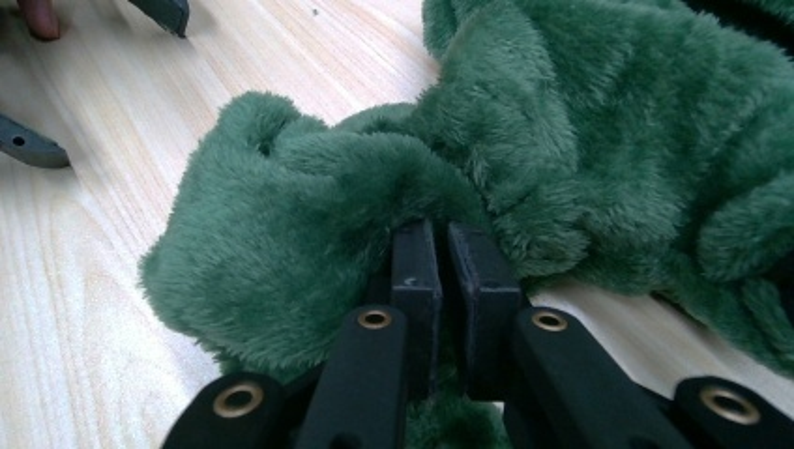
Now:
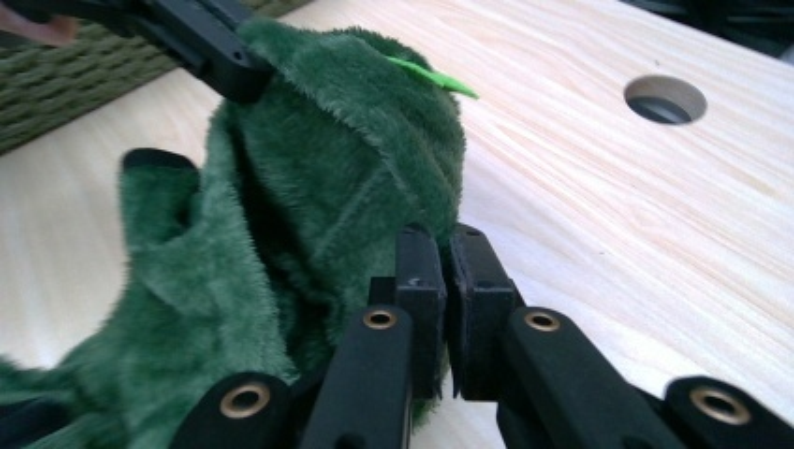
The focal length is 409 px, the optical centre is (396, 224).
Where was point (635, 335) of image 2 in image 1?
out of view
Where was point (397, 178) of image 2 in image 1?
moved
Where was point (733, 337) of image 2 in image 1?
out of view
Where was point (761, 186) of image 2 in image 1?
out of view
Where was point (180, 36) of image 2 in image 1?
moved
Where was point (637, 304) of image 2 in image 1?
out of view
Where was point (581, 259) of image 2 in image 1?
out of view
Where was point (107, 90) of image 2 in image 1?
out of view
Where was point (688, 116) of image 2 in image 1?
out of view
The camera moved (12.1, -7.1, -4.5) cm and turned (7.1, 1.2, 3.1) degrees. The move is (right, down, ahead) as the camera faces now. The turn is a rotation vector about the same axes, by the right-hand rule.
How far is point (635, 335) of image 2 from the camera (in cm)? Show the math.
Same point in image 1: out of view, so can't triangulate
Depth by eye ≈ 18.6 cm
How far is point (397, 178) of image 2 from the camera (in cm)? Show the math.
Same point in image 1: it moved, so can't triangulate
Depth by eye ≈ 9.3 cm
